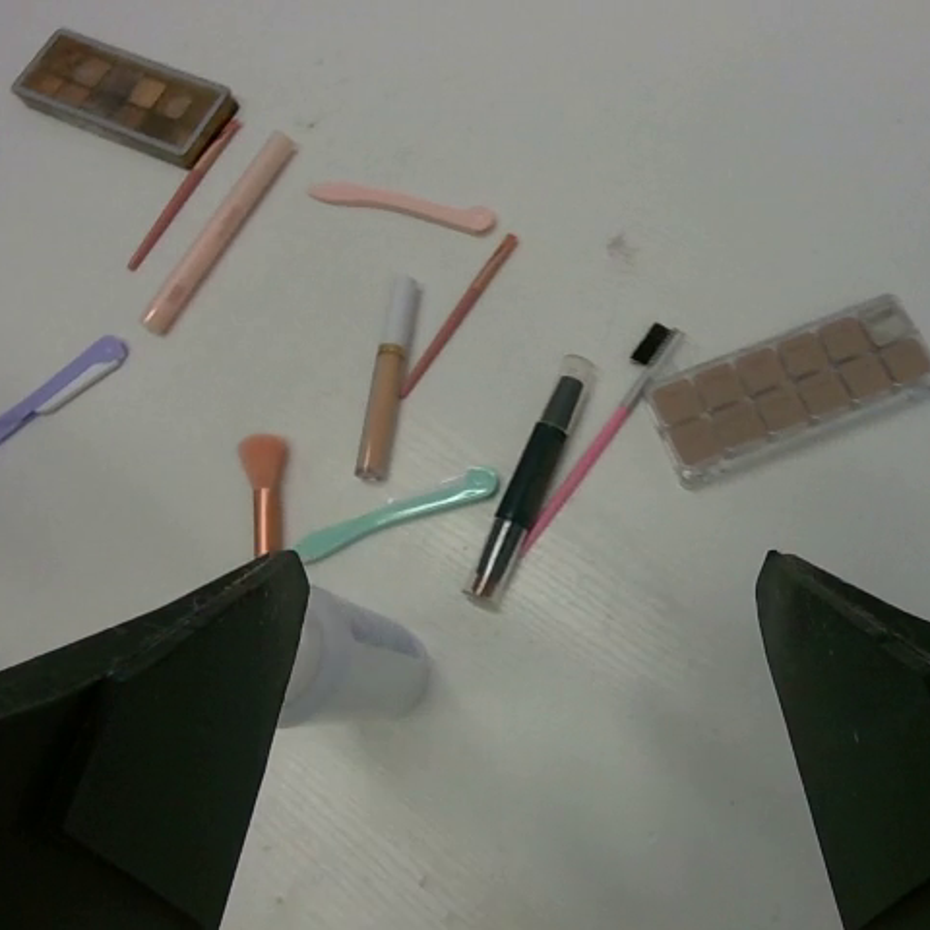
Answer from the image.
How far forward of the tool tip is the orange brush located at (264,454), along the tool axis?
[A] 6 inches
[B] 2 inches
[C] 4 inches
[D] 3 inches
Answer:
A
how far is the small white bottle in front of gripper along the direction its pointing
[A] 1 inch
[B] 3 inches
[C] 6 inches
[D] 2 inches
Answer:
A
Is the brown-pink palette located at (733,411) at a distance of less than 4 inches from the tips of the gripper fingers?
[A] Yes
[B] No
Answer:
B
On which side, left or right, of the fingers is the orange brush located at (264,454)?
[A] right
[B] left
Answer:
B
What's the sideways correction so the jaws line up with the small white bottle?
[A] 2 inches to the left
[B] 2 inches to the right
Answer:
A
